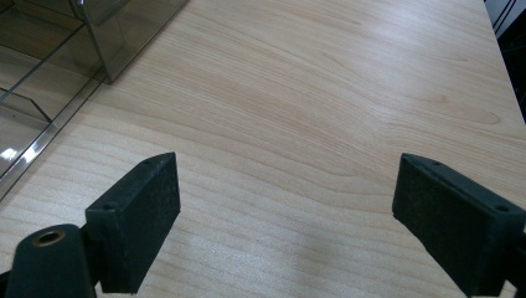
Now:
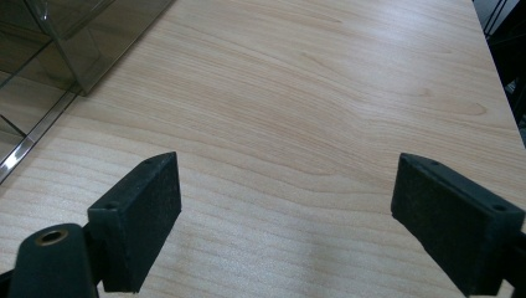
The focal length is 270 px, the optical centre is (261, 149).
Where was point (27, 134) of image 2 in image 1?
[53, 120]
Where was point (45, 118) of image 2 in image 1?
[70, 105]
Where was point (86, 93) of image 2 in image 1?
[110, 81]
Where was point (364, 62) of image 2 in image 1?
[383, 66]
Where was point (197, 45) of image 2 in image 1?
[220, 38]
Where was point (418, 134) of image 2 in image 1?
[436, 140]
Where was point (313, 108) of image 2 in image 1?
[334, 109]
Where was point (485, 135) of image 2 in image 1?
[500, 145]
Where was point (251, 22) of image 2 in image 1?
[272, 19]
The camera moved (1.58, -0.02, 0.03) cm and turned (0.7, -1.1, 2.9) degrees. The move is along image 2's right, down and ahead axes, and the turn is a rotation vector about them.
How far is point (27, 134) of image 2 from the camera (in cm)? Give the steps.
Match in image 1: (53, 120)
Lens distortion: small
With the camera's turn undone = (53, 120) rotated by (-0.7, 1.1, -2.9) degrees = (60, 134)
Parallax in x = 60 - 27 = 33 px
Pixels from centre = 60 - 261 = -201 px
Depth = (focal length · move right - pixels from centre · move ahead) / parallax = (270 · 1.58 - (-201) · 0.03) / 33 = (426.6 - (-6.03)) / 33 = 432.63 / 33 = 13.1 cm
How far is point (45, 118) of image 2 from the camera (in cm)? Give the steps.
Match in image 1: (70, 105)
Lens distortion: small
With the camera's turn undone = (70, 105) rotated by (-0.7, 1.1, -2.9) degrees = (76, 118)
Parallax in x = 76 - 45 = 31 px
Pixels from centre = 76 - 261 = -185 px
Depth = (focal length · move right - pixels from centre · move ahead) / parallax = (270 · 1.58 - (-185) · 0.03) / 31 = (426.6 - (-5.55)) / 31 = 432.15 / 31 = 13.9 cm
